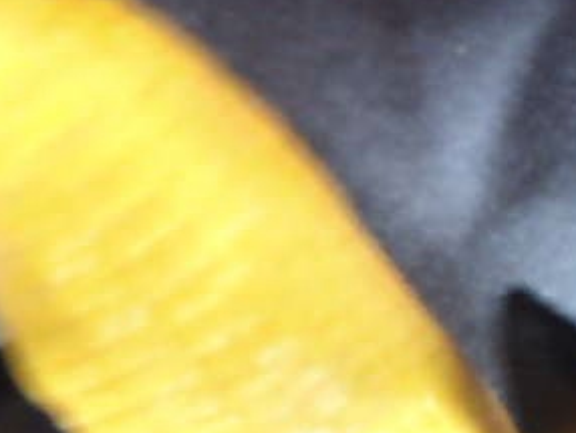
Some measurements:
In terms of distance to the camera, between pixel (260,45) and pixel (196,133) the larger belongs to pixel (260,45).
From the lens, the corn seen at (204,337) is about 106mm away.
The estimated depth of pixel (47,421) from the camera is 112mm.
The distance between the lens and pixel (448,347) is 124mm.
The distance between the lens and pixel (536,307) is 123mm.
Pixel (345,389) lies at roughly 112mm from the camera.
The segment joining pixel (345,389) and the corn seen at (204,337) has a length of 19mm.
